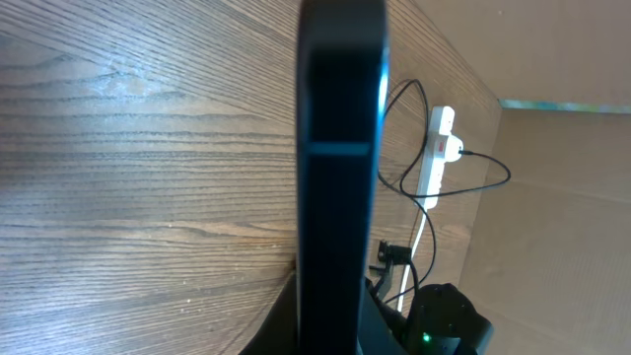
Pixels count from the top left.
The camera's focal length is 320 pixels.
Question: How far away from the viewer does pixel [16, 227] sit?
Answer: ~22.2cm

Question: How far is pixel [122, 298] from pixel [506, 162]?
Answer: ~100.6cm

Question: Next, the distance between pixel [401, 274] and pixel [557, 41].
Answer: ~49.5cm

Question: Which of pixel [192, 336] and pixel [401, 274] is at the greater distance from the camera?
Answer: Pixel [401, 274]

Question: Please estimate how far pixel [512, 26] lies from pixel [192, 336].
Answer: ~63.7cm

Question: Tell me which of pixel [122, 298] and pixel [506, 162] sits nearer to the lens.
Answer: Pixel [122, 298]

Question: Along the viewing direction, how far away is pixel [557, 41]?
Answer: ~53.0cm

